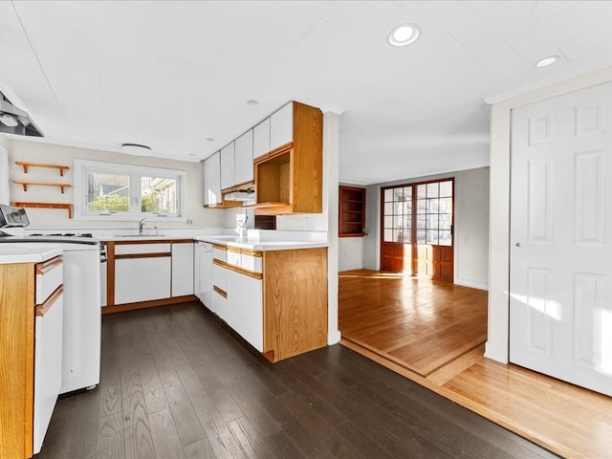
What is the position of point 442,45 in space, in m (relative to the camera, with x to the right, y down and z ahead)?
(0.81, -1.09, 1.68)

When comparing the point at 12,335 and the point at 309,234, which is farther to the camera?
the point at 309,234

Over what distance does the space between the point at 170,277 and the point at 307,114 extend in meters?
2.75

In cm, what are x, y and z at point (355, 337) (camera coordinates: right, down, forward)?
(47, 104, 274)

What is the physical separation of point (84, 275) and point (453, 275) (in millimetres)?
5624

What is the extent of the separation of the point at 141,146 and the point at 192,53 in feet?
8.47

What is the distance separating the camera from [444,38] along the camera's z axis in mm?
1620

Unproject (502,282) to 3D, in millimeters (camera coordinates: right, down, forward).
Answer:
(1580, 427, 2283)

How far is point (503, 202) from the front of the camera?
2275 mm

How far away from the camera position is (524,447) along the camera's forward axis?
4.56 ft

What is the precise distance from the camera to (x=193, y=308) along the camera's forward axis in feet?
11.9

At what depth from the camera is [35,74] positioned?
206cm

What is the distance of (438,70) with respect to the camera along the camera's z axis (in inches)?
76.9

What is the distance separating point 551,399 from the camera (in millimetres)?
1785

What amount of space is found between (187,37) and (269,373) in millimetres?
2243

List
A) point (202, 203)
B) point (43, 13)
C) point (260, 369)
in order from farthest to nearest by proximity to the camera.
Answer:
point (202, 203) > point (260, 369) > point (43, 13)

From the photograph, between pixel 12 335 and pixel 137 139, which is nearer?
pixel 12 335

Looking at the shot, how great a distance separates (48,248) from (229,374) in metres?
1.36

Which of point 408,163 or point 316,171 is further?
point 408,163

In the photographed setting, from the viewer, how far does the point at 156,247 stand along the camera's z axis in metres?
3.68

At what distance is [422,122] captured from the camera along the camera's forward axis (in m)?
2.99

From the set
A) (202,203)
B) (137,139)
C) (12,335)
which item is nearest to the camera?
(12,335)

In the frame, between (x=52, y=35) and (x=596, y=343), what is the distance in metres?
3.84
